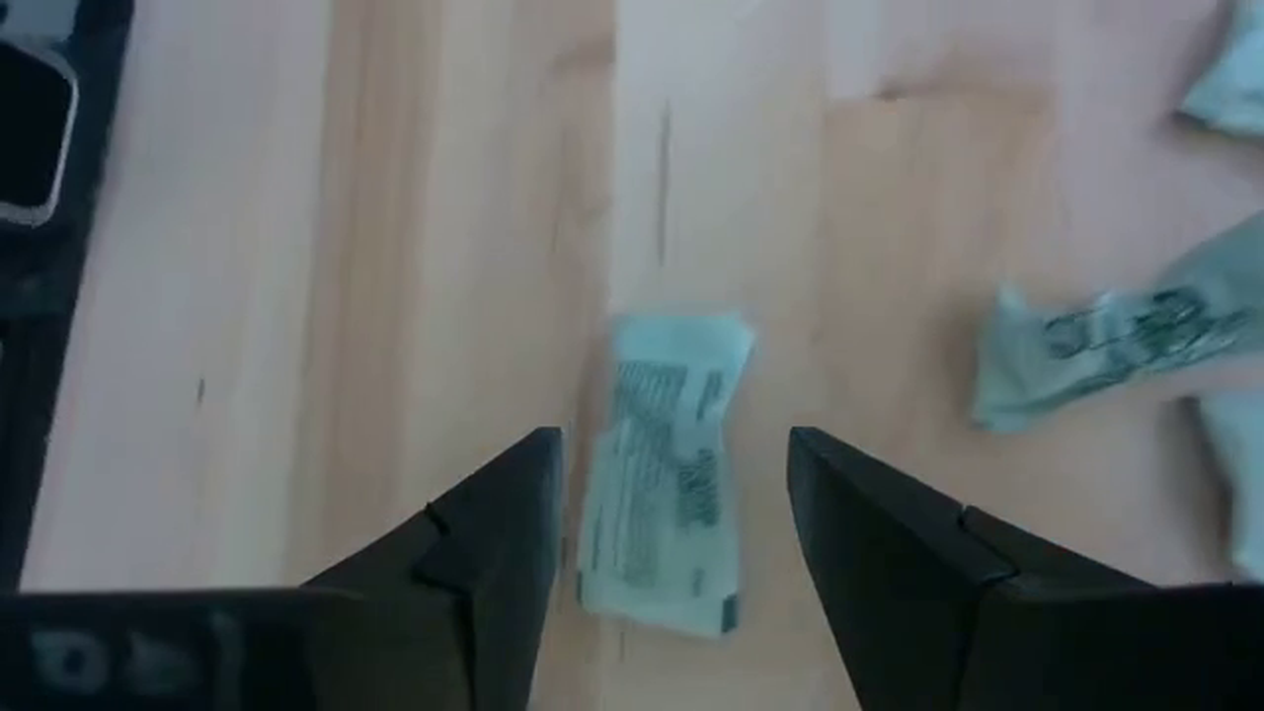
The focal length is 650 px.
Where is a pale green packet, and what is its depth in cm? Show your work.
Position in the image: (660, 565)
Edge pixels: (655, 625), (673, 316)
Span in pixels = √((673 − 655)² + (625 − 316)²) = 310 px
Physical span ≈ 5.8 cm
Depth = focal length × physical span / span in pixels = 650 × 5.8 / 310 = 12.2 cm
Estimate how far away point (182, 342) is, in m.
0.155
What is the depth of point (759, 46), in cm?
14.0
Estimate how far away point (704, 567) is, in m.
0.114
